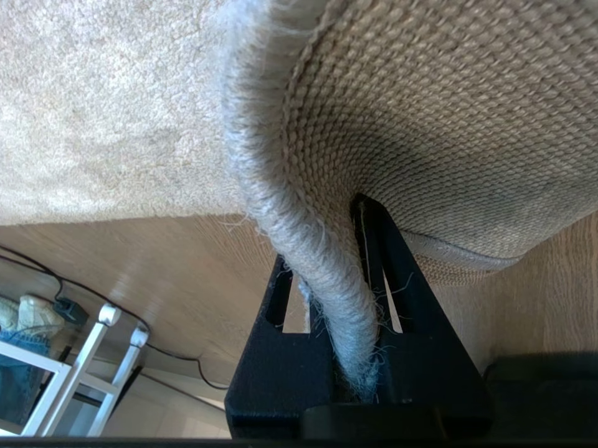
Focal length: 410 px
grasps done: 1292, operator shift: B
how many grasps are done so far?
1292 grasps
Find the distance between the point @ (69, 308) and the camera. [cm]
Around 106.3 centimetres.
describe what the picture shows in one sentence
A black gripper is pinching the stitched edge of a rug or mat with a pale pile and a tan woven backing, above a wood-look surface, with cables and a white frame off to the left.
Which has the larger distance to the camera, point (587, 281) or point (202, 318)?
Point (202, 318).
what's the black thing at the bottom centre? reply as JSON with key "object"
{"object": "robot gripper"}
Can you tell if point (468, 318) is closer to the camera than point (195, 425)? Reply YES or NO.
YES.
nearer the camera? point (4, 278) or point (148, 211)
Point (148, 211).
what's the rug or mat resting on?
It's lying on a brown wood-look surface.
